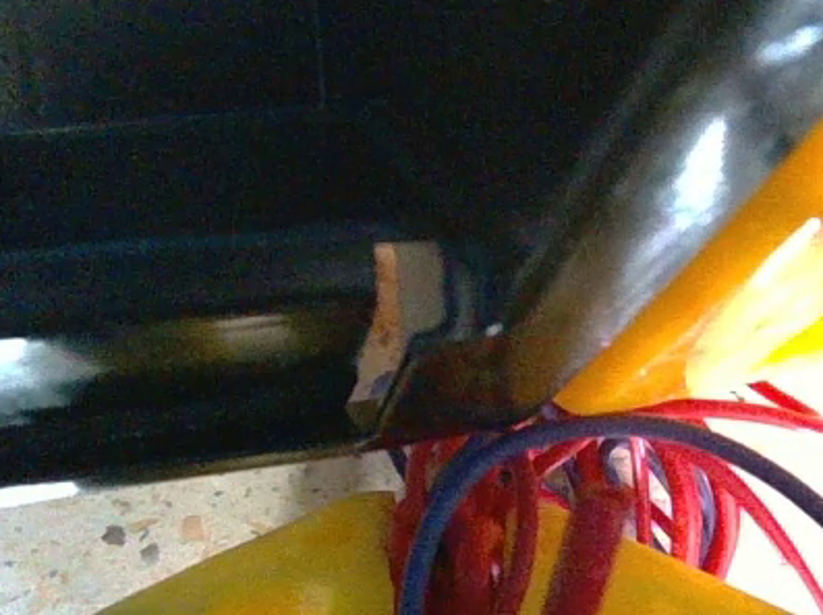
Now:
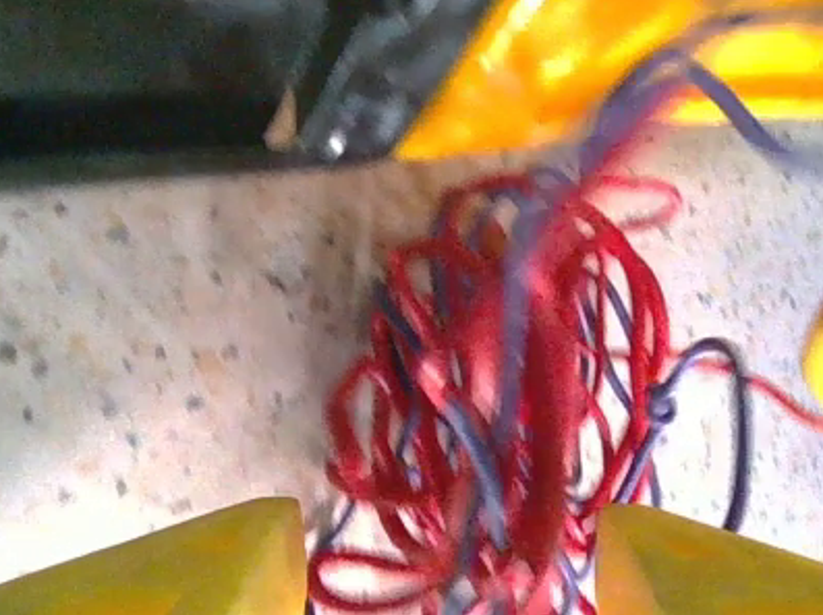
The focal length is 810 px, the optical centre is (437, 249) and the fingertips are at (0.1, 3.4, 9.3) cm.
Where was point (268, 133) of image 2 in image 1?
[352, 398]
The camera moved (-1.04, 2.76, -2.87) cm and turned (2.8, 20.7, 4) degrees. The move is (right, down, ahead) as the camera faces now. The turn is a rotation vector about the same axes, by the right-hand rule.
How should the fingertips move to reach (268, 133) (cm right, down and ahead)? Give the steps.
Same point in image 1: (352, 398)
Lens distortion: small
Without the rotation = (352, 398) rotated by (-2.8, -20.7, -4) degrees = (41, 476)
Parallax in y = 476 - 133 = 343 px
Pixels from centre = 476 - 249 = 227 px
Depth = (focal length * move down - pixels from centre * move ahead) / parallax = (810 * 2.76 - 227 * (-2.87)) / 343 = (2235.6 - (-651.49)) / 343 = 2887.09 / 343 = 8.4 cm
Right of the camera = (x - centre x) * depth / focal length = (268 - 437) * 8.4 / 810 = -1.8 cm
Down from the camera = (y - centre y) * depth / focal length = (133 - 249) * 8.4 / 810 = -1.2 cm
From the fingertips = (right, down, depth) - fingertips = (-1.8, -1.2, 8.4) - (0.1, 3.4, 9.3) = (-1.9, -4.6, -0.9) cm
Between the fingers? no
